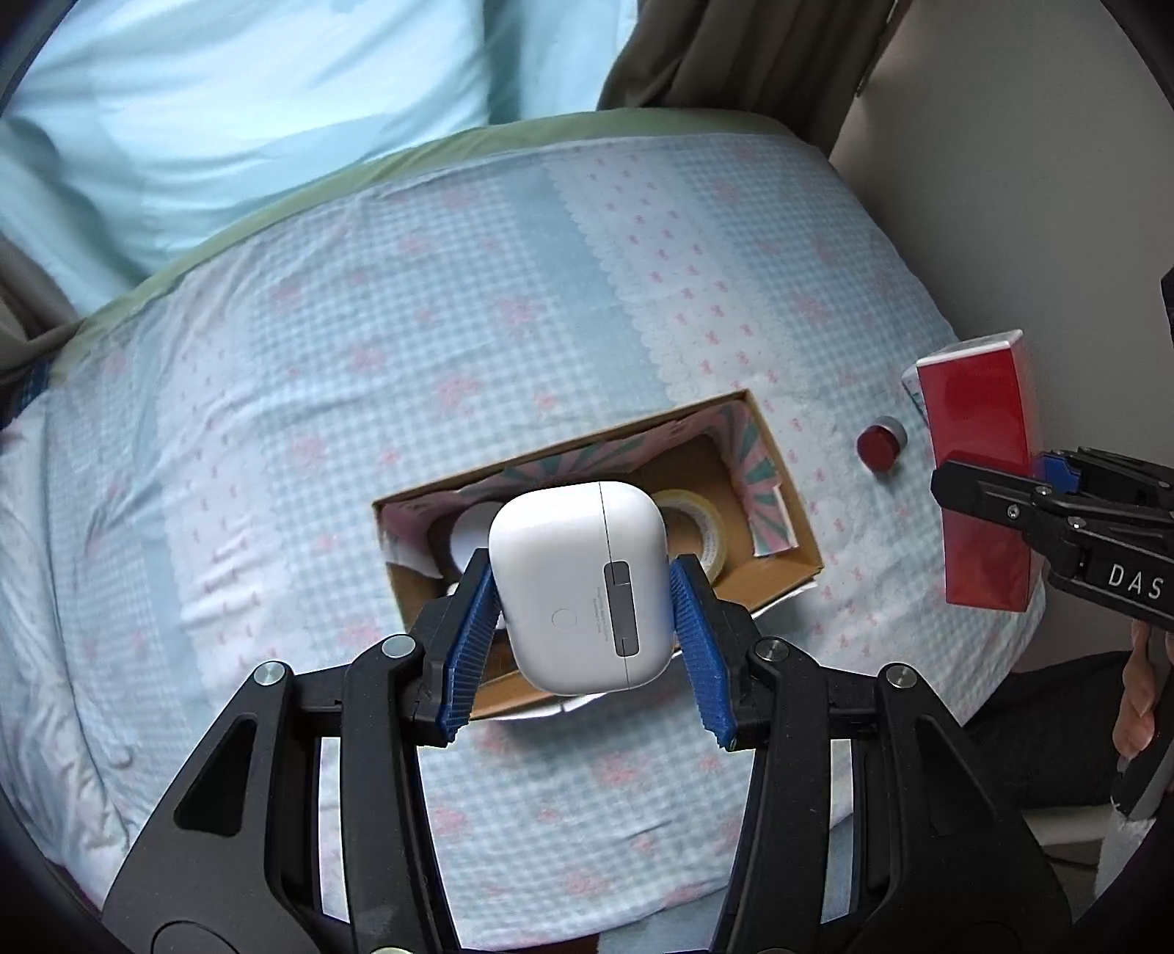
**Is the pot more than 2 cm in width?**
no pot in view

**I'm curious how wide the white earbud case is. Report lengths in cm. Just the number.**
3.9

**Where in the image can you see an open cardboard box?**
(776, 485)

